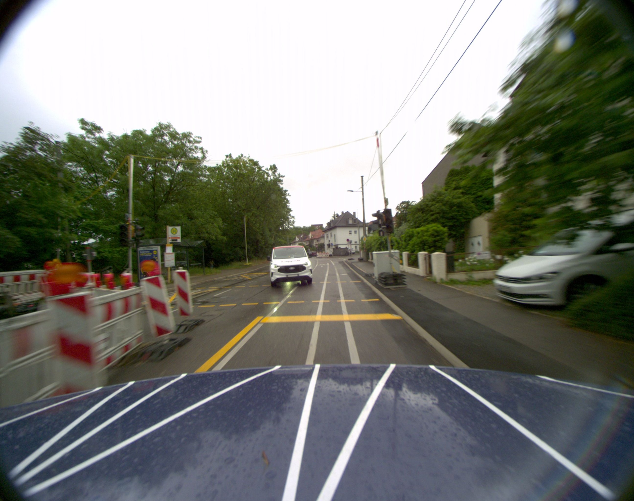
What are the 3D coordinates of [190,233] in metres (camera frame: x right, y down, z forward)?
(-10.45, -1.63, 18.27)

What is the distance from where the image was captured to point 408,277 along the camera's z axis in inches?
455

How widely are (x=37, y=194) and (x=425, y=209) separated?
68.9ft

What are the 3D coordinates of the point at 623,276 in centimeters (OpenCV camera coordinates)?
(539, 42, 394)

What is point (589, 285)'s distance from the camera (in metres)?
4.03

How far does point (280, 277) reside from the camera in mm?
9810

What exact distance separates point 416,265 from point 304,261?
5.58 m

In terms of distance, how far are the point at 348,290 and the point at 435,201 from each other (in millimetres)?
12153

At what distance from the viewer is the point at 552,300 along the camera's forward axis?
165 inches

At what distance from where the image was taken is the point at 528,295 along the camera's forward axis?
177 inches

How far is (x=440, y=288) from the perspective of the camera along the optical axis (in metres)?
8.24

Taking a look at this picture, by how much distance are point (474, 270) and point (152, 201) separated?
25318 mm

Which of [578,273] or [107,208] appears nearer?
[578,273]

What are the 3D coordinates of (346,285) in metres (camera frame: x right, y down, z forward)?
(1.33, 1.56, 10.64)

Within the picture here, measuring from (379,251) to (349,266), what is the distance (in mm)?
3992

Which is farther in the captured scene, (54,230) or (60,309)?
(54,230)

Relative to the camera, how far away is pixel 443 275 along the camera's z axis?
8356 mm

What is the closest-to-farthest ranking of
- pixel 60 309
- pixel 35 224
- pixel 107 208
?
pixel 60 309 → pixel 35 224 → pixel 107 208

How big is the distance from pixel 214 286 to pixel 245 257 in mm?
18311

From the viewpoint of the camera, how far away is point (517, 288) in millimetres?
4778

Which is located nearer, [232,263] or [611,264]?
[611,264]

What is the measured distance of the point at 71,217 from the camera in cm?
986

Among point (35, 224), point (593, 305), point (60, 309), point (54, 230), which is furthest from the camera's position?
point (54, 230)
